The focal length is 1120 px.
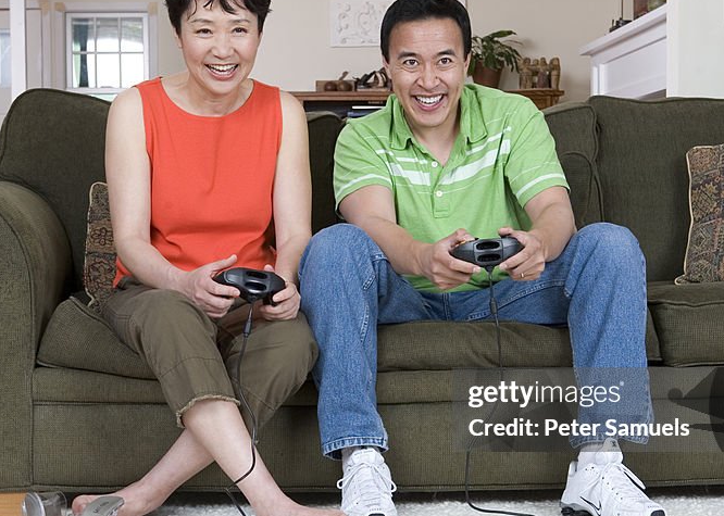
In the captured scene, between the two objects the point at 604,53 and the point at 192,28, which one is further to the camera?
the point at 604,53

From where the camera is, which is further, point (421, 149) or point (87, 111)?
point (87, 111)

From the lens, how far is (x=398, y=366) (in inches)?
84.1

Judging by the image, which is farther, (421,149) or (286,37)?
(286,37)

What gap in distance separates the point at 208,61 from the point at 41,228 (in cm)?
51

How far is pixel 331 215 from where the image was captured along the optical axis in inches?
105

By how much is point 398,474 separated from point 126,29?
6.90 m

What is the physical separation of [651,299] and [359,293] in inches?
24.6

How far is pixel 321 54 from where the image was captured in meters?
7.27

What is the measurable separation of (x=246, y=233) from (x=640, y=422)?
817 millimetres

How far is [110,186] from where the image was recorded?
83.6 inches

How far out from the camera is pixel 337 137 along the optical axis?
8.25 ft

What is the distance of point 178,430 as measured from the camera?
2.11m

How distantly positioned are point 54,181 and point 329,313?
0.91m

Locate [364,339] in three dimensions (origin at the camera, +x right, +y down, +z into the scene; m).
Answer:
(0.00, 0.15, 2.03)

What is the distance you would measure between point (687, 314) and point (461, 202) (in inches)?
19.2

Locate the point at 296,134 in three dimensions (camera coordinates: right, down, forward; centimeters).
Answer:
(-13, -24, 220)

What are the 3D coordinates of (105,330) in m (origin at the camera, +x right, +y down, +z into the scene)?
(-0.48, 0.14, 2.10)

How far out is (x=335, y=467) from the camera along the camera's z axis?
84.7 inches

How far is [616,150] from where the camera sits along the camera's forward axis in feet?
9.26

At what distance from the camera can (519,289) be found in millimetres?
2165

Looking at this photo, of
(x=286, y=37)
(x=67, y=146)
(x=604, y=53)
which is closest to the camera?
(x=67, y=146)

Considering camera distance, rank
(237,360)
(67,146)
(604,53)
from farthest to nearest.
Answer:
(604,53) > (67,146) > (237,360)
